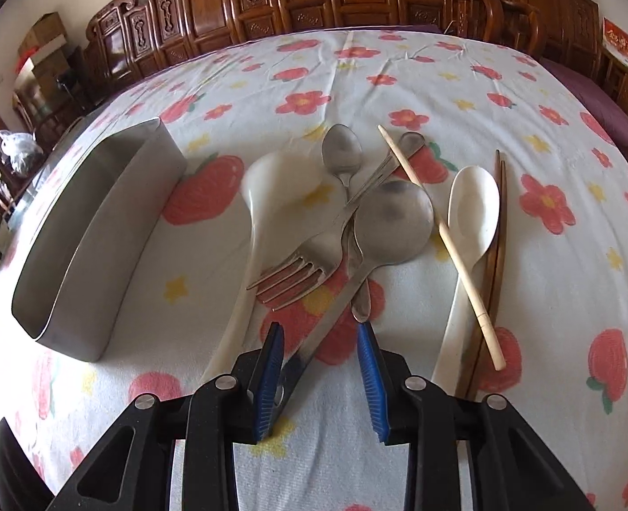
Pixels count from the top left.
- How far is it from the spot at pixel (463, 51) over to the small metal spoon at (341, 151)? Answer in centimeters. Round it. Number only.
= 38
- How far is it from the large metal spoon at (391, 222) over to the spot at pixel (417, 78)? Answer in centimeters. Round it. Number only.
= 23
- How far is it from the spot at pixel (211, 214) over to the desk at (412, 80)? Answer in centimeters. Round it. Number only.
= 26
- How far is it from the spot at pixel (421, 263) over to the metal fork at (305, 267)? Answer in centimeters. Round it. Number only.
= 6
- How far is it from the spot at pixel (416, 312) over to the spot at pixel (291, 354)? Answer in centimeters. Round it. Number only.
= 7
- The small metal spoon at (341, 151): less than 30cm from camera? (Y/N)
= Y
